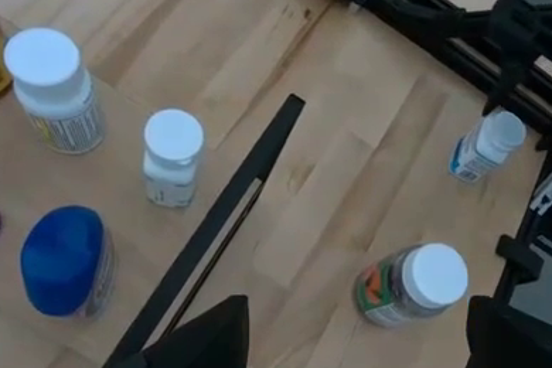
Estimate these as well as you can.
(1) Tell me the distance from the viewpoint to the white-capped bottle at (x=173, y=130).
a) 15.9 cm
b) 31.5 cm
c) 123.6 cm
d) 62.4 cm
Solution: b)
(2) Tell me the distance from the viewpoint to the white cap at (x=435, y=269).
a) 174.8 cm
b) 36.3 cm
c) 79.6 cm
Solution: b)
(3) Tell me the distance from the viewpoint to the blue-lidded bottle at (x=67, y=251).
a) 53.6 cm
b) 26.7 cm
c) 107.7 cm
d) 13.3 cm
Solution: b)
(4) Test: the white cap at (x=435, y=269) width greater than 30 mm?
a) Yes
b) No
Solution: a)
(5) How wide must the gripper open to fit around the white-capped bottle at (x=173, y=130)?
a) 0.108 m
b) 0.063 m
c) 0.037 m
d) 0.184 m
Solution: c)
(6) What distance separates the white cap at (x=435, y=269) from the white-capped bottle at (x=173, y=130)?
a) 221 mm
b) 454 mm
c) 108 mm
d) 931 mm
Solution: a)
